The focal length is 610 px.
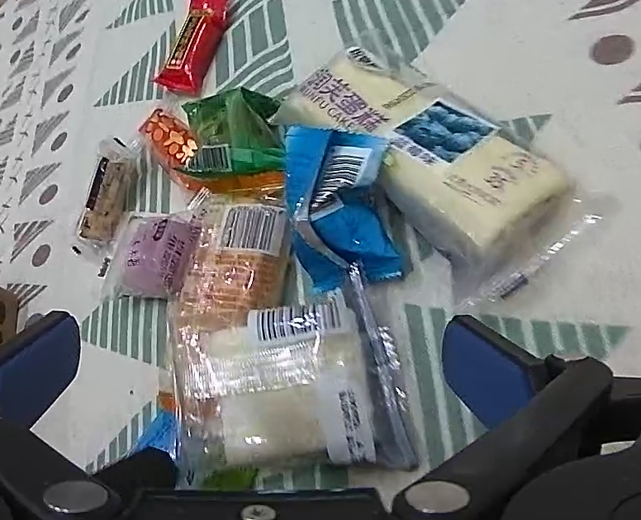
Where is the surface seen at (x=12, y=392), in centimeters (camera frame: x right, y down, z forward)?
(-5.5, 2.6, 10.1)

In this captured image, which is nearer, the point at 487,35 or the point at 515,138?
the point at 515,138

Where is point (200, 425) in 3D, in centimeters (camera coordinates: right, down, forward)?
(-4.0, 5.8, 20.5)

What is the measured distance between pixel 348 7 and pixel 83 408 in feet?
0.787

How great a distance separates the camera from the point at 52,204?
1.206ft

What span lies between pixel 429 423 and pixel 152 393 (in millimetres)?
129

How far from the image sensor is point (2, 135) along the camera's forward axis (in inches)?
18.74

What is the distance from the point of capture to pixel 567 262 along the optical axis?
18.9cm

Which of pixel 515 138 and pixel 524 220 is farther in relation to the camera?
pixel 515 138

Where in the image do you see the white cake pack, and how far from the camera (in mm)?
(282, 391), 195 mm

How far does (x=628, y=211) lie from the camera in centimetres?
18.2

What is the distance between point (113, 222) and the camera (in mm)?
321

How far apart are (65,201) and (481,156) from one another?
0.877 ft

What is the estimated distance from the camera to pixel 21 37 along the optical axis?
0.538 metres

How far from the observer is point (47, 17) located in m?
0.519

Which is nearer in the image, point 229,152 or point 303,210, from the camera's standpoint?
point 303,210

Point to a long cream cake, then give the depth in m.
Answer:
[448, 156], 0.200 m

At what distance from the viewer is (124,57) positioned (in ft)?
1.311

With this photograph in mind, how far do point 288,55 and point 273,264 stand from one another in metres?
0.120
